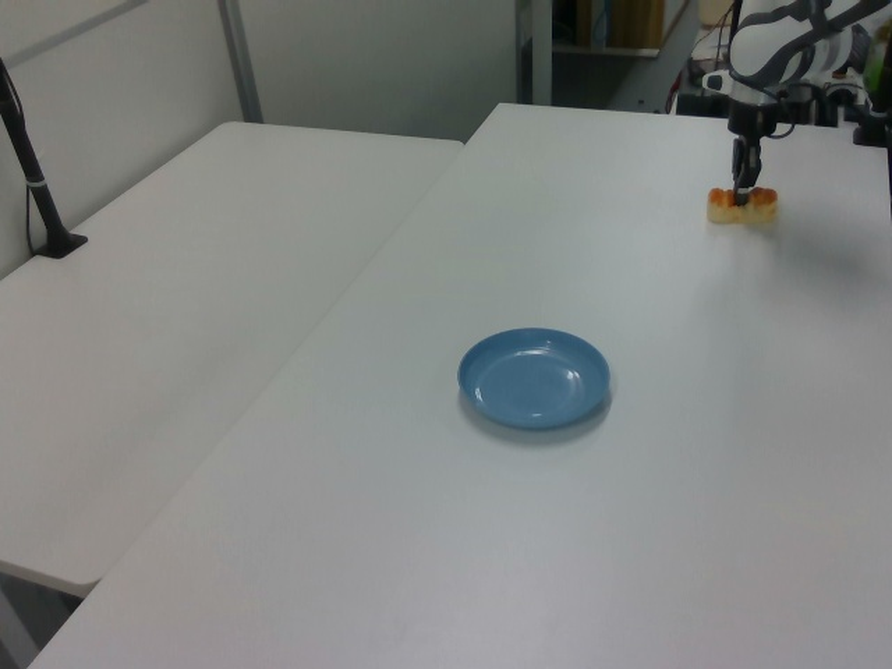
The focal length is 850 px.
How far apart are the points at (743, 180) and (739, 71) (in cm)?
22.3
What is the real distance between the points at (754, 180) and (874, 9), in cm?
36.3
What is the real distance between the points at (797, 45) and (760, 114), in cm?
21.3
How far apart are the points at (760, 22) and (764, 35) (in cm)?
2.0
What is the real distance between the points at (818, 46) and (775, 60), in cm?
7.6
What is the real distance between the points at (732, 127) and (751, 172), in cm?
7.8
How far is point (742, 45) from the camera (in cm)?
117.4
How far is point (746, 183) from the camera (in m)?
1.382
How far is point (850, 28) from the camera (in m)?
1.190
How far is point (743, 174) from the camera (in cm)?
135.8
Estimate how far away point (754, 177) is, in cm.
136.1
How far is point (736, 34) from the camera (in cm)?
118.6
